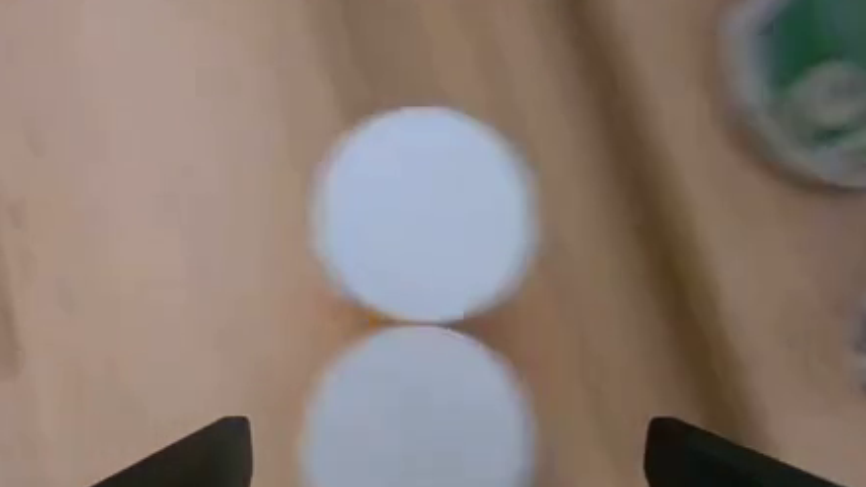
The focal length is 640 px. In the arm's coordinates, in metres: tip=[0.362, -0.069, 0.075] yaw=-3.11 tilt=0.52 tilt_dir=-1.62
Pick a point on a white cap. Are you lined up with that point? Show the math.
White cap: at (421, 456)
Spot straight below the gripper: (445, 438)
Offset right in the picture ≈ -0.005 m
Offset up in the picture ≈ -0.003 m
Picture right, in the arm's axes = (cos(yaw), sin(yaw)) = (cos(-3.11), sin(-3.11)) = (-1.000, -0.032)
Picture up, in the arm's axes = (-sin(yaw), cos(yaw)) = (0.032, -1.000)
Move = offset right × picture right + offset up × picture up = -0.005 × (-1.000, -0.032) + (-0.003) × (0.032, -1.000) = (0.005, 0.003) m
Goal = tip + move = (0.362, -0.069) + (0.005, 0.003) = (0.367, -0.066) m
Length of the move = √(0.005² + 0.003²) = 0.006 m
Lined up (within 0.02 m)? 0.006 < 0.02, so yes
